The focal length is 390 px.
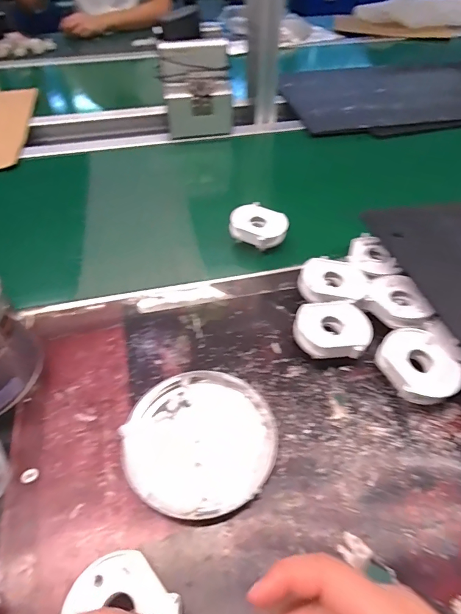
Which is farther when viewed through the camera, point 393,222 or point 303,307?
point 393,222

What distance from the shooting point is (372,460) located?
0.337 m

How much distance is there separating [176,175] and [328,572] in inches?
29.77

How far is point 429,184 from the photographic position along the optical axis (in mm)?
742

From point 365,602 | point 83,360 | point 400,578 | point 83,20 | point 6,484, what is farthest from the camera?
point 83,20

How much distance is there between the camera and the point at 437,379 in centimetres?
36.1

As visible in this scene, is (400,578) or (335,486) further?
(335,486)

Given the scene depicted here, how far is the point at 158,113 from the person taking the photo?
2.644ft

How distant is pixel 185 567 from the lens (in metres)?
0.290

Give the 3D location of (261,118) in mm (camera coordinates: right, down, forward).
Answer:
(64, -385, 804)

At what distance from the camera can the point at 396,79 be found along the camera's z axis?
95.6 centimetres

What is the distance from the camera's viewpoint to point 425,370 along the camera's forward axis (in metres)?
0.372

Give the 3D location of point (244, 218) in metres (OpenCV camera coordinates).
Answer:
(0.018, -0.119, 0.528)

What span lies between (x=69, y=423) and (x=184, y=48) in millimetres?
656

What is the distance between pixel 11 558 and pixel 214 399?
19.7 centimetres

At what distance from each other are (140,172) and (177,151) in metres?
0.084

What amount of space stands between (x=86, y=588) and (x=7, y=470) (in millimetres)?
117

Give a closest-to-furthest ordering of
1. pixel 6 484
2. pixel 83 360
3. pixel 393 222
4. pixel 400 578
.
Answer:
1. pixel 400 578
2. pixel 6 484
3. pixel 83 360
4. pixel 393 222

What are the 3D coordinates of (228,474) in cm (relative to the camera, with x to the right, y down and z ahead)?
(-0.2, 14.1, 33.1)

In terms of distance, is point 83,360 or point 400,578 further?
point 83,360

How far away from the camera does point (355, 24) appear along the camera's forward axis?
1.405 meters

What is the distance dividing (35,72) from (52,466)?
1319 millimetres

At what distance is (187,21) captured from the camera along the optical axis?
0.726 metres
